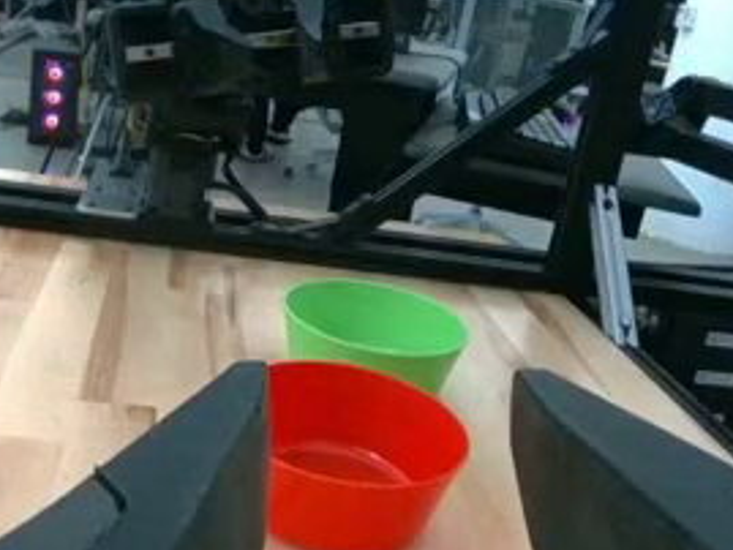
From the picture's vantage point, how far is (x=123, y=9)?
50.6cm

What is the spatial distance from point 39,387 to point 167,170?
0.254m

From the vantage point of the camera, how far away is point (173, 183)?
2.041ft

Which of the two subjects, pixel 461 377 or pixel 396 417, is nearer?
pixel 396 417

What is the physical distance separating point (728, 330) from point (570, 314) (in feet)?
0.879

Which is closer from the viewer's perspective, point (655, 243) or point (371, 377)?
point (371, 377)

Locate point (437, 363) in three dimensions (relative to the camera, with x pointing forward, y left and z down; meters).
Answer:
(0.461, -0.036, 0.045)

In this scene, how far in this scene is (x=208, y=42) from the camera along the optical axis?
517mm

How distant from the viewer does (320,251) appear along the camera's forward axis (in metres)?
0.662

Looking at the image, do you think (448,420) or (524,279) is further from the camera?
(524,279)

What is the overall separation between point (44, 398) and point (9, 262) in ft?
0.487

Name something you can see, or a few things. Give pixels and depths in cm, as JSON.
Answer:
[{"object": "red bowl", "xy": [361, 461], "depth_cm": 41.7}]

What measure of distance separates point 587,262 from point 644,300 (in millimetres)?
89

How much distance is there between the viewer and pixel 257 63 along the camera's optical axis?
534 mm

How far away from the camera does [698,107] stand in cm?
86.5

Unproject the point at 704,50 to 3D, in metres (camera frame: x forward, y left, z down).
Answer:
(3.391, -1.275, -0.854)

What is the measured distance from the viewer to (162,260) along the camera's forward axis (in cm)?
57.0

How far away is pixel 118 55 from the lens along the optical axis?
0.513 meters
